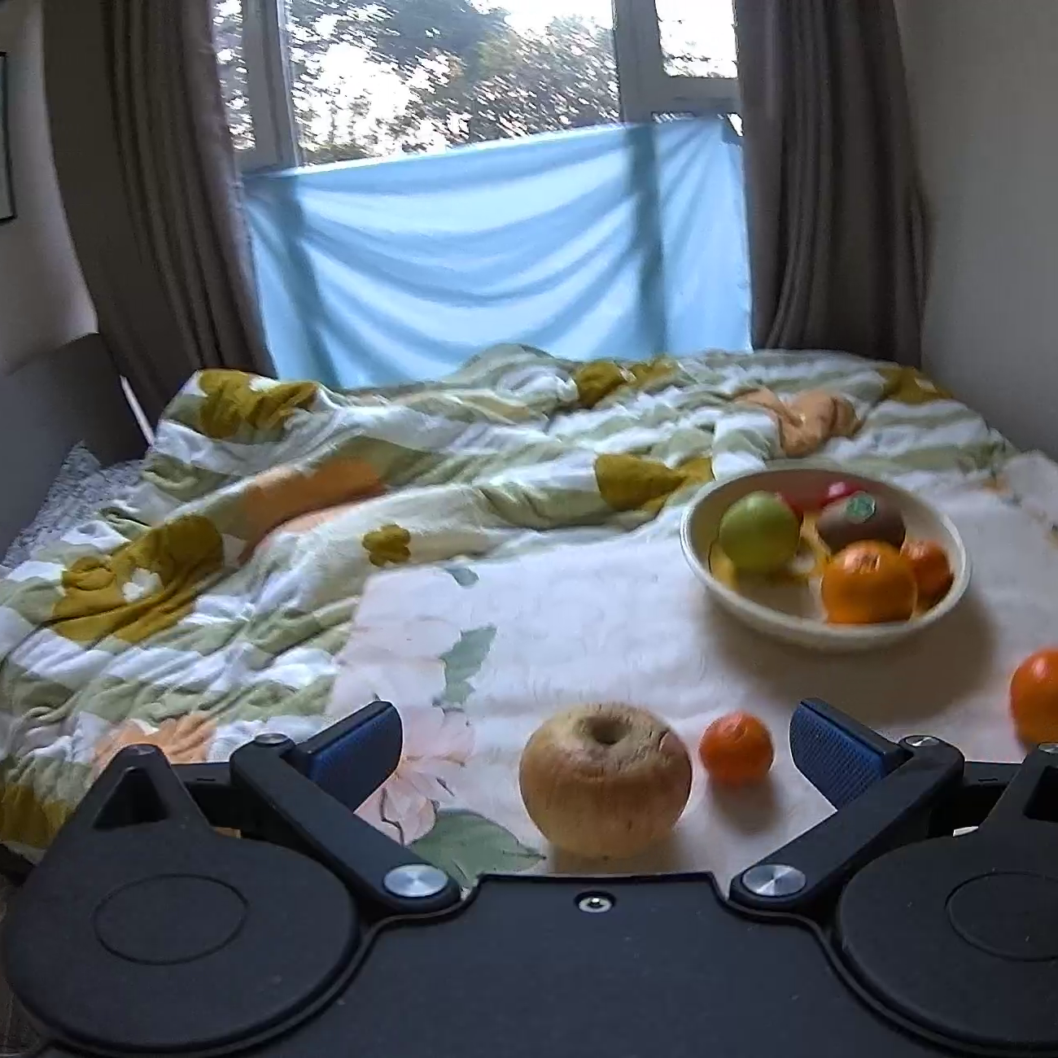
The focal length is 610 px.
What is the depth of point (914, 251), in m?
1.199
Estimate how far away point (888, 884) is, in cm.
5.7
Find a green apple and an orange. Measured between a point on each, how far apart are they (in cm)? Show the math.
Green apple: at (758, 526), depth ≈ 37.0 cm
Orange: at (867, 585), depth ≈ 31.2 cm
Difference across the image ≈ 6.0 cm
Depth difference = 37.0 - 31.2 = 5.8 cm
Total distance = sqrt(difference across the image^2 + depth difference^2) = sqrt(6.0^2 + 5.8^2) = 8.3 cm
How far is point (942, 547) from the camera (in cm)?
37.1
